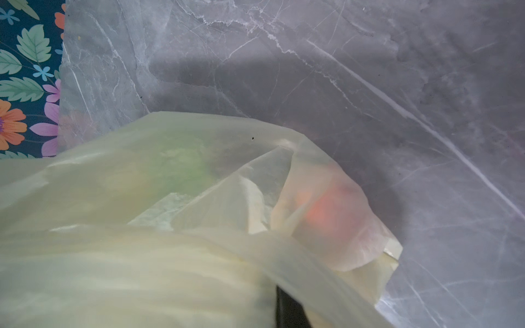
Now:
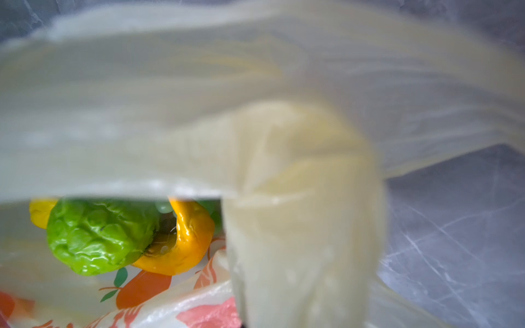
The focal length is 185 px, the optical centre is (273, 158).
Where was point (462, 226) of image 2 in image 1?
[464, 288]
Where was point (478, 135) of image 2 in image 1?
[488, 211]
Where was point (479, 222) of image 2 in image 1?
[480, 288]
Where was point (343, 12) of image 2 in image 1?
[372, 82]
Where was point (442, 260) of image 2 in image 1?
[442, 313]
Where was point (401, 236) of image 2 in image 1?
[406, 285]
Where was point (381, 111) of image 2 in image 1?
[398, 175]
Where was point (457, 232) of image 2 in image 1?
[459, 292]
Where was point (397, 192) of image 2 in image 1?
[406, 247]
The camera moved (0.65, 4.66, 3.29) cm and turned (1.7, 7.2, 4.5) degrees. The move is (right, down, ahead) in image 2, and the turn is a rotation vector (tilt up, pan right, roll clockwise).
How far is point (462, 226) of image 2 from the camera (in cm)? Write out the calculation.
In image 1: (464, 288)
Lens distortion: small, but non-square pixels can throw off triangulation
Estimated depth ≈ 13.3 cm
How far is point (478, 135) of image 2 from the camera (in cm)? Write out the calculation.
In image 1: (488, 211)
Lens distortion: small
With the camera's turn undone = (488, 211) rotated by (-1.7, -7.2, -4.5) degrees = (444, 196)
Parallax in y = 196 - 135 = 61 px
Pixels from centre = 196 - 158 = 38 px
Depth = (focal length × move down - pixels from centre × move ahead) / parallax = (185 × 4.66 - 38 × 3.29) / 61 = (862.1 - 125.02) / 61 = 737.08 / 61 = 12.1 cm
